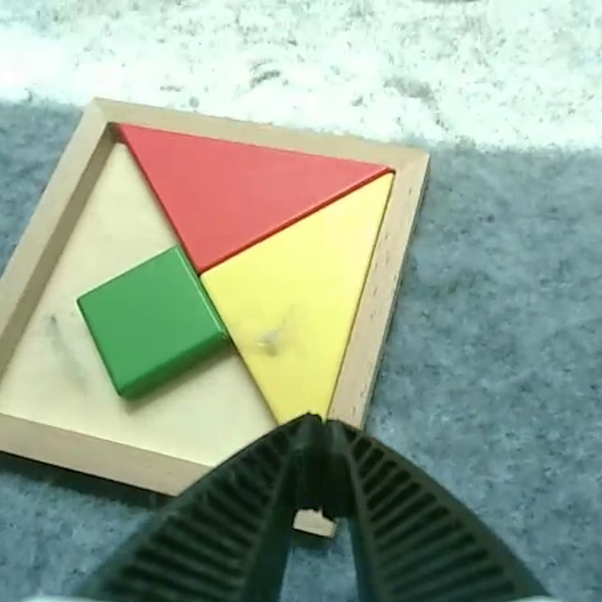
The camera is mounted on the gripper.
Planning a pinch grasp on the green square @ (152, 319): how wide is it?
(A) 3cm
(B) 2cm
A

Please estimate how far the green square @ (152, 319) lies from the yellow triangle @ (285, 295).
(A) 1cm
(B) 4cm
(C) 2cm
B

